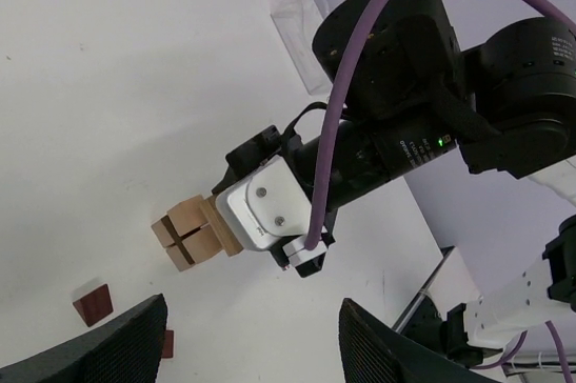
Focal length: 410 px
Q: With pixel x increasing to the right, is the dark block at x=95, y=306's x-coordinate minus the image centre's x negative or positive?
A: negative
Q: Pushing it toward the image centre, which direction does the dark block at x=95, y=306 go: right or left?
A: right
